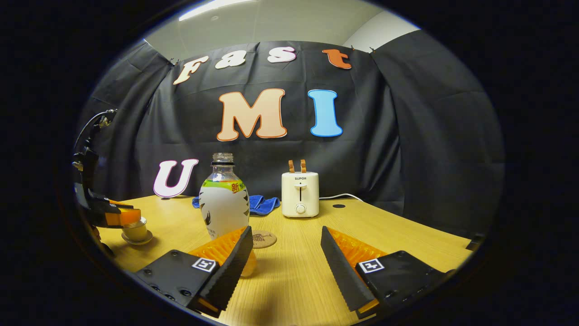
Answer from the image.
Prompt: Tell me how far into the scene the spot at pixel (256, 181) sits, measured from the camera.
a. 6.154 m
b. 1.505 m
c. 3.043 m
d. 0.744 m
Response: d

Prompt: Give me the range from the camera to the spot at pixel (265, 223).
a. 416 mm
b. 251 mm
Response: a

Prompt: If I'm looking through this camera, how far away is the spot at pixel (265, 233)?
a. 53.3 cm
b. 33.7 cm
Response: b

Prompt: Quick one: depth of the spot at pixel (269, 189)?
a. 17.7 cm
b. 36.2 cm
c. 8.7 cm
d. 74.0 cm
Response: d

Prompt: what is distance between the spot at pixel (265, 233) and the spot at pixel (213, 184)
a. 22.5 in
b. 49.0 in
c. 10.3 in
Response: c

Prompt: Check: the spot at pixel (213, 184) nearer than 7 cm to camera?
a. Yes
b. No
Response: b

